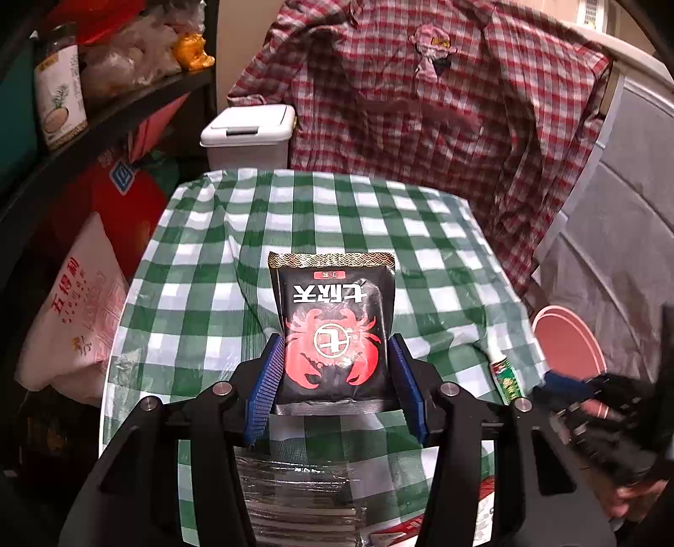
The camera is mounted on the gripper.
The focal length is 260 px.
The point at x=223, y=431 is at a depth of 5.6 cm.
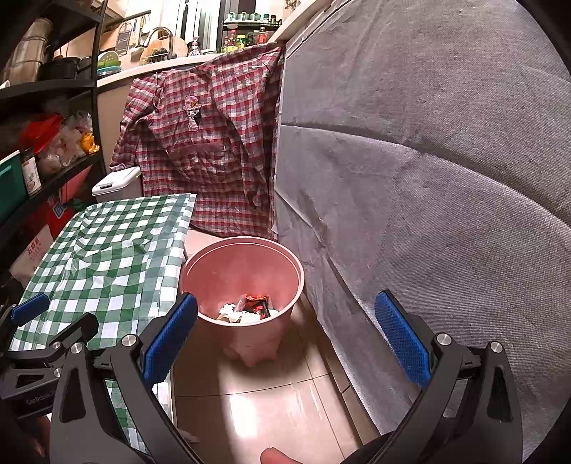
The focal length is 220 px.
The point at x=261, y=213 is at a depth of 83.7 cm.
